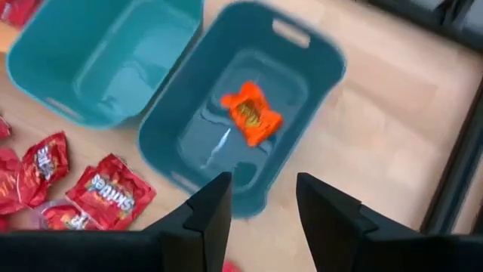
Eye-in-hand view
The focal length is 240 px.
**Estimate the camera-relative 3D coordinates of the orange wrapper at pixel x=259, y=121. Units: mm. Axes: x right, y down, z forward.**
20, -19, 292

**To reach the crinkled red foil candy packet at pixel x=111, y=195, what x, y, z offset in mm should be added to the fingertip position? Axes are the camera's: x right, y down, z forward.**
-165, 49, 176

